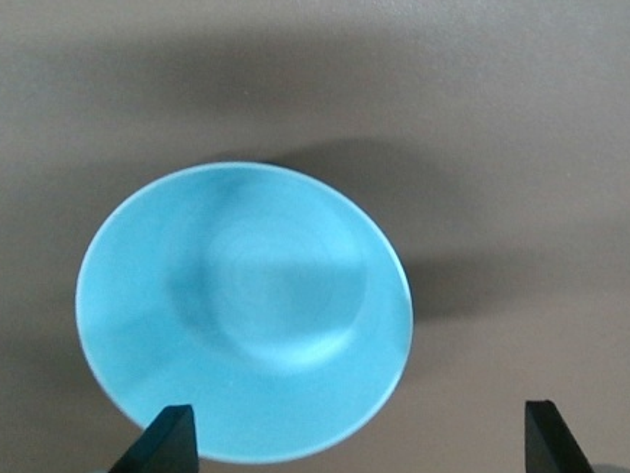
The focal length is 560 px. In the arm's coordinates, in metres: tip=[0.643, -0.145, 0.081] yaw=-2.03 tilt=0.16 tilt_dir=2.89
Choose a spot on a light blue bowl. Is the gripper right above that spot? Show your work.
Light blue bowl: pixel (242, 294)
Spot straight below the gripper: (364, 302)
Offset right in the picture ~ -0.054 m
Offset up in the picture ~ 0.001 m
Picture right, in the arm's axes = (cos(yaw), sin(yaw)) = (cos(-2.03), sin(-2.03)) = (-0.443, -0.896)
Picture up, in the arm's axes = (-sin(yaw), cos(yaw)) = (0.896, -0.443)
Move = offset right * picture right + offset up * picture up = -0.054 * (-0.443, -0.896) + 0.001 * (0.896, -0.443) = (0.025, 0.048) m
Target = tip + move = (0.643, -0.145) + (0.025, 0.048) = (0.668, -0.097) m
Length of the move = sqrt(0.025**2 + 0.048**2) = 0.054 m
Lined up (within 0.02 m)? 0.054 >= 0.02, so no
